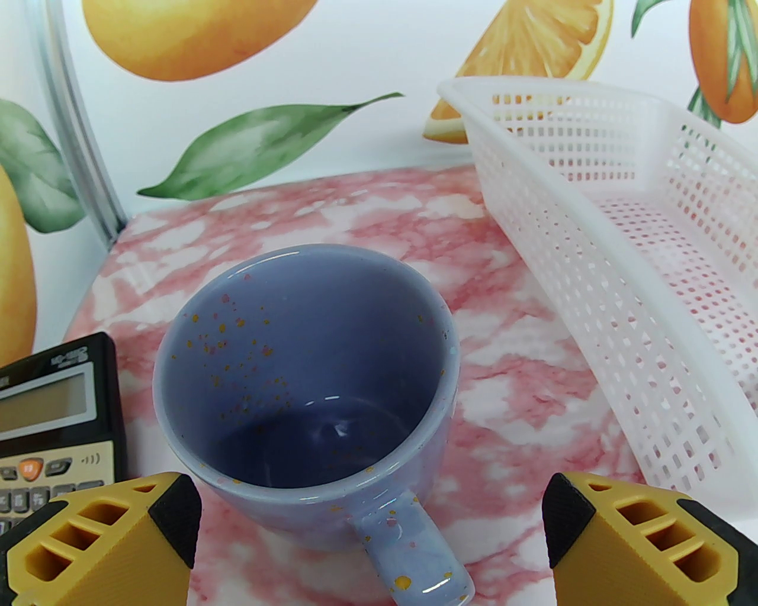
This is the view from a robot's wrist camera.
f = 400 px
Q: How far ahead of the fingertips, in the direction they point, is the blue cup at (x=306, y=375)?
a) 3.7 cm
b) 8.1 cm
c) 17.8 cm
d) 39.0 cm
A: b)
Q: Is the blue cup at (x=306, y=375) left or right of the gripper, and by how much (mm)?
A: Left: 19 mm
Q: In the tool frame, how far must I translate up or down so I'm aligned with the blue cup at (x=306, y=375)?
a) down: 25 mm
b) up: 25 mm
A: a)
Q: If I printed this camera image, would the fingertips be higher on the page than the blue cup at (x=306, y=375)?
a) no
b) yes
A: a)
